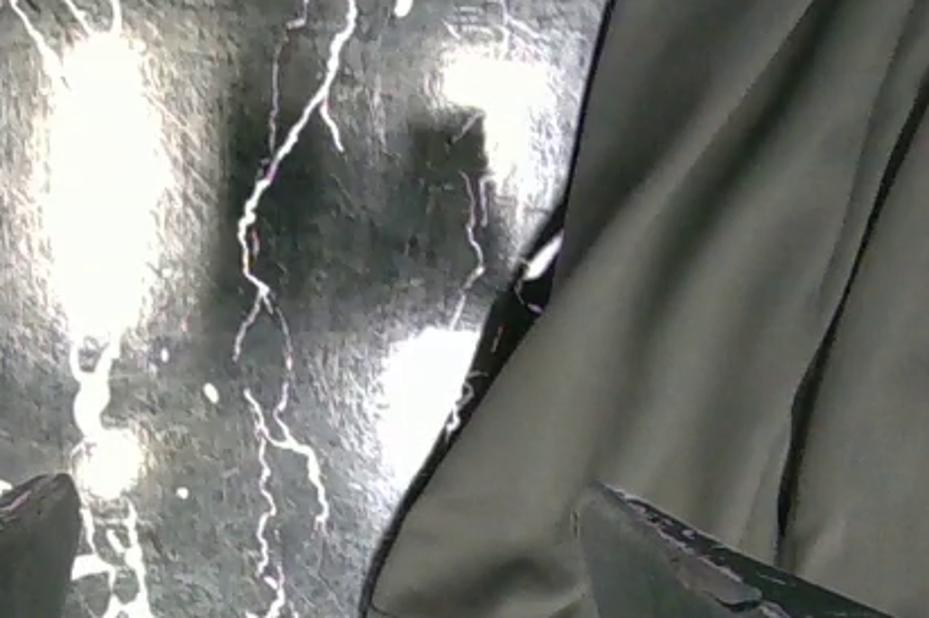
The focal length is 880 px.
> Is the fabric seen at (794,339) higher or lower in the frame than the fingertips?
higher
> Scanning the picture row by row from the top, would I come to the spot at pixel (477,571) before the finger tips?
no
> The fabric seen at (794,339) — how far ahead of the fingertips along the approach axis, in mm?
approximately 63 mm
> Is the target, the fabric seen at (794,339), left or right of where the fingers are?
right
